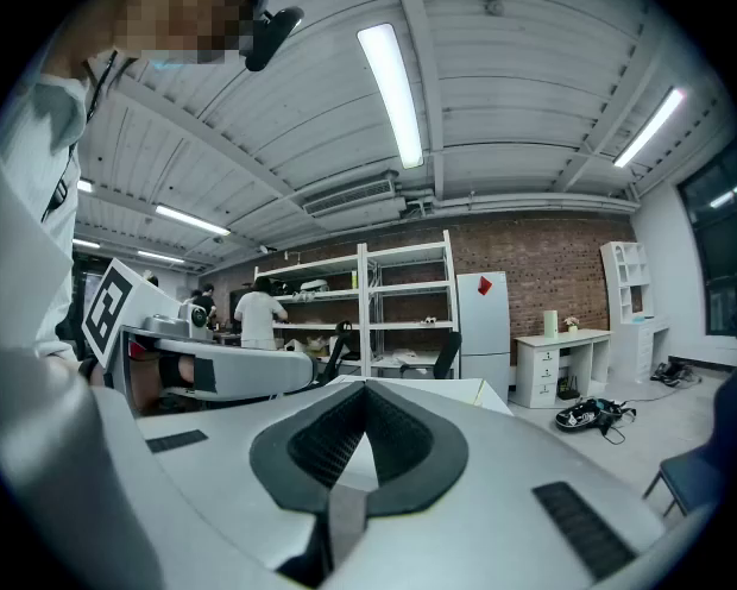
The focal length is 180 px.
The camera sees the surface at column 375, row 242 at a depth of 2.82 metres.
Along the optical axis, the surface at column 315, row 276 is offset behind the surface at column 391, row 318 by 0.41 metres.
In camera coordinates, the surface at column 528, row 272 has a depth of 2.00 metres.
